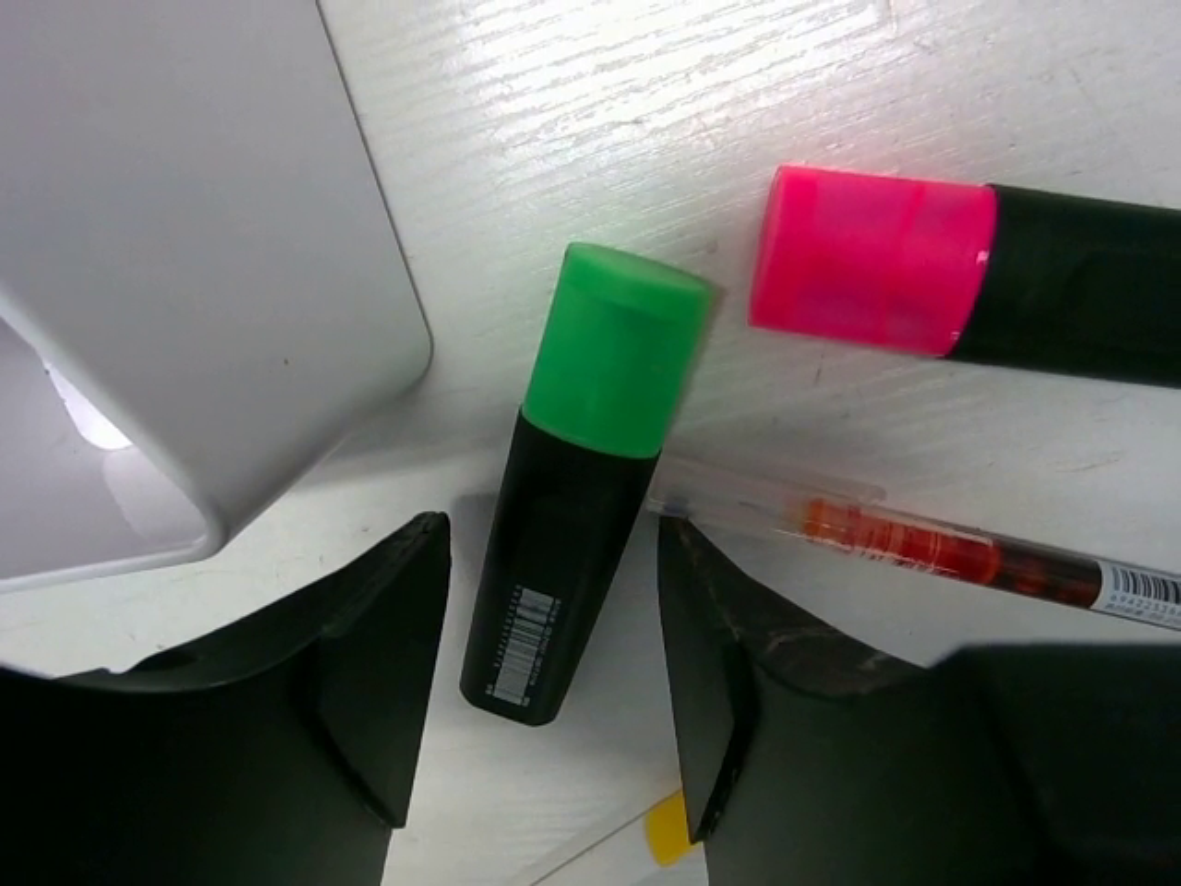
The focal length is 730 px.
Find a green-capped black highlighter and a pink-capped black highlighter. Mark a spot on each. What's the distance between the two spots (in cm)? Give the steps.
Green-capped black highlighter: at (630, 314), depth ≈ 11.6 cm
Pink-capped black highlighter: at (993, 275), depth ≈ 10.7 cm
Gap in the image plane ≈ 5.4 cm
Depth gap = 11.6 − 10.7 = 0.9 cm
Straight-line distance = √(gap in the image plane² + depth gap²) = √(5.4² + 0.9²) = 5.5 cm
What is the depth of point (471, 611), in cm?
16.8
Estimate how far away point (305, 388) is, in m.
0.10
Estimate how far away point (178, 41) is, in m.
0.09
